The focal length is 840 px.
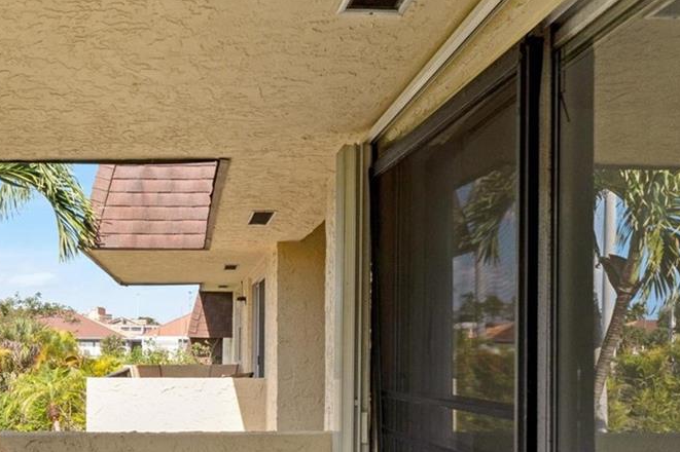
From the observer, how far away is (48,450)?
3239mm

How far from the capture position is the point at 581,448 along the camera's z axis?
1706mm

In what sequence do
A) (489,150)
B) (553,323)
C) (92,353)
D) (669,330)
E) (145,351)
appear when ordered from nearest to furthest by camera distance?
1. (669,330)
2. (553,323)
3. (489,150)
4. (145,351)
5. (92,353)

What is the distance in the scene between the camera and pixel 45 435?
128 inches

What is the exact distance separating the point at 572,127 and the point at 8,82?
1.85m

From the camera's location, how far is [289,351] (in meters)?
6.62

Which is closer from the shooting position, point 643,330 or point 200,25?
point 643,330

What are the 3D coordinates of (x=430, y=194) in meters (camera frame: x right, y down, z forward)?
(0.29, -0.09, 2.85)

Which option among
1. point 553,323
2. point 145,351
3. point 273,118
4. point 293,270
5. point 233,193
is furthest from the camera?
point 145,351

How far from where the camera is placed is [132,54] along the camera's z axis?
2.55m

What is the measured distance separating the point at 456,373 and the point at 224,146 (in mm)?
1757

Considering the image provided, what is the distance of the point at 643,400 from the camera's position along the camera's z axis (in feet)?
4.98

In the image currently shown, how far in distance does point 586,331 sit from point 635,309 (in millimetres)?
167

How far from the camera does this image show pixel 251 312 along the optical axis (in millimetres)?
10803

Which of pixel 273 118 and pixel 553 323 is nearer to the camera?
pixel 553 323

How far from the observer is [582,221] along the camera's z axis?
5.78 ft

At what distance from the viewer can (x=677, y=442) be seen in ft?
4.63

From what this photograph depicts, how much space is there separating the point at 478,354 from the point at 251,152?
1.94 meters

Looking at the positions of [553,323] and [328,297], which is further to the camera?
[328,297]

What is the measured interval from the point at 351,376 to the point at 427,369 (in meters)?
0.72

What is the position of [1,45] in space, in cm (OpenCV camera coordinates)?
(-99, -52, 241)

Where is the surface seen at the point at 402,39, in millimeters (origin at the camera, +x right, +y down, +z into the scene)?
(168, -528, 2529)

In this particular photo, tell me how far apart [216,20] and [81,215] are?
4660mm
